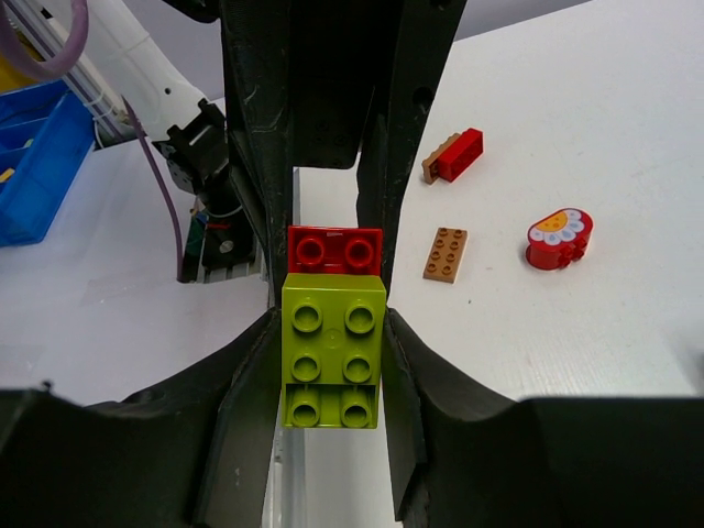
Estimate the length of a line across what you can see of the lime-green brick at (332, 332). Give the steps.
Real size ≈ 4.9 cm
Edges: (331, 427), (334, 274)
Size in pixels = √((334 − 331)² + (427 − 274)²) = 153 px
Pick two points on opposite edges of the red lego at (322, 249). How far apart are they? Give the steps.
Real size ≈ 3.2 cm
Edges: (289, 248), (381, 252)
Size in pixels = √((381 − 289)² + (252 − 248)²) = 92 px
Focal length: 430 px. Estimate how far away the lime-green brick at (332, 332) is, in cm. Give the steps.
Depth = focal length × real size / size in pixels = 430 × 4.9 / 153 = 13.8 cm
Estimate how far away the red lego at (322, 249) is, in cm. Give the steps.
Depth = focal length × real size / size in pixels = 430 × 3.2 / 92 = 15.0 cm
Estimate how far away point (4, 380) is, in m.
0.528
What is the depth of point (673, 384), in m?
0.338
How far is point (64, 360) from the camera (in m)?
0.521
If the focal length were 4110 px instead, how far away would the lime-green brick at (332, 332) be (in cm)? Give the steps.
Depth = focal length × real size / size in pixels = 4110 × 4.9 / 153 = 131.6 cm
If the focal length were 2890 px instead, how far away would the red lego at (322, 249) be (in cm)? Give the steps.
Depth = focal length × real size / size in pixels = 2890 × 3.2 / 92 = 100.5 cm
